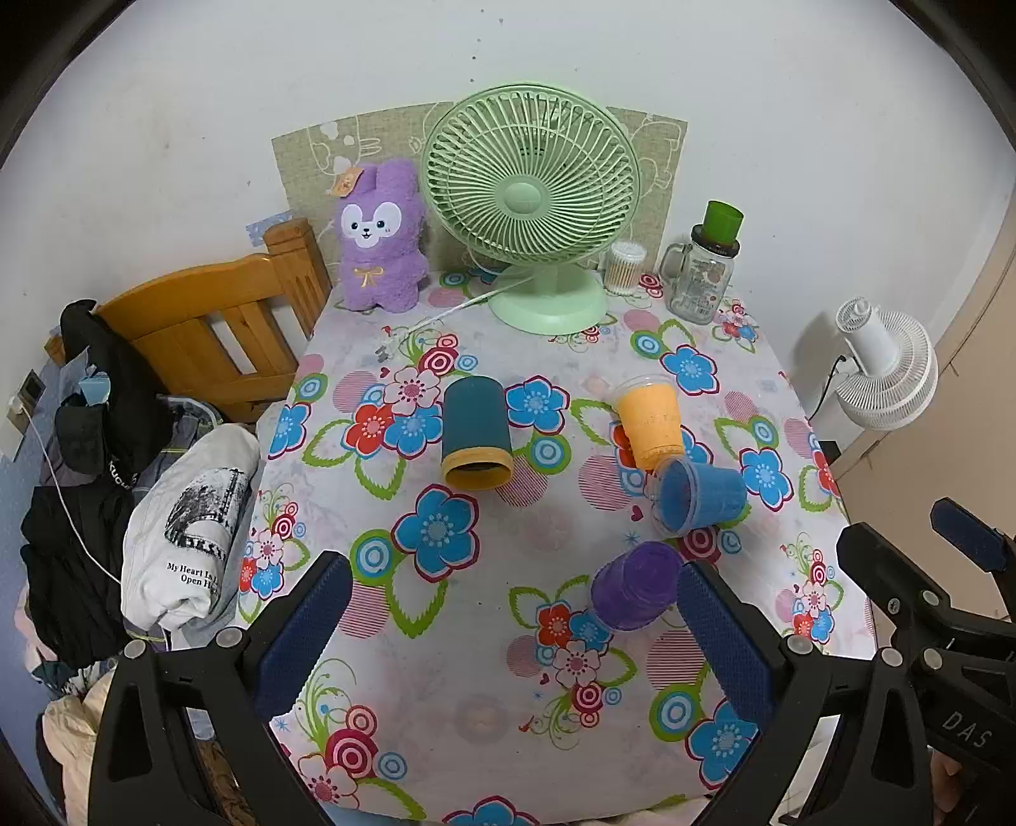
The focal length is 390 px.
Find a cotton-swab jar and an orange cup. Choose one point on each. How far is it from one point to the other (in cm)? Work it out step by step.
Cotton-swab jar: at (625, 266), depth ≈ 52.3 cm
Orange cup: at (648, 420), depth ≈ 36.3 cm
Difference across the image ≈ 24.4 cm
Depth difference = 52.3 - 36.3 = 16.0 cm
Distance = √(difference across the image² + depth difference²) = √(24.4² + 16.0²) = 29.2 cm
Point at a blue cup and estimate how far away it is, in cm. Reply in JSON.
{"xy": [698, 495], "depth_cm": 30.6}
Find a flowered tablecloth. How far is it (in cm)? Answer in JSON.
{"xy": [457, 636], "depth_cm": 31.1}
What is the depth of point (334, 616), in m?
0.095
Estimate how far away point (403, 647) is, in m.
0.303
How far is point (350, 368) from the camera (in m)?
0.482
